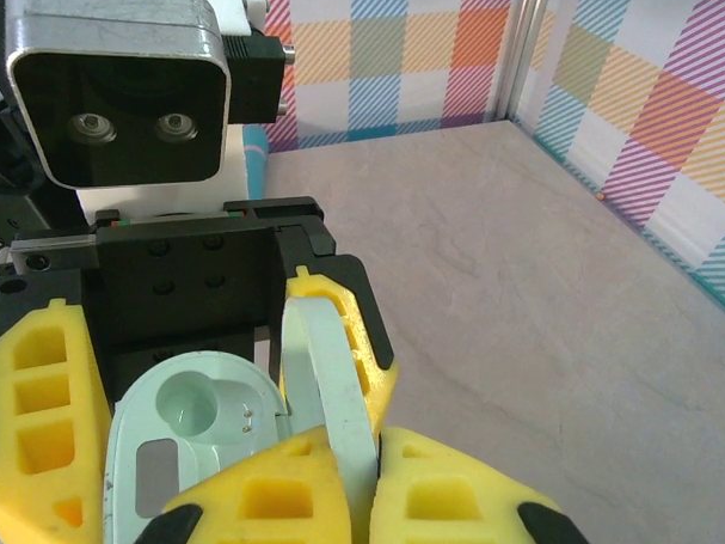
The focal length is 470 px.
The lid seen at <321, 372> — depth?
0.08 meters
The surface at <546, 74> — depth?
0.76 meters
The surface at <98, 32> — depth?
0.09 meters
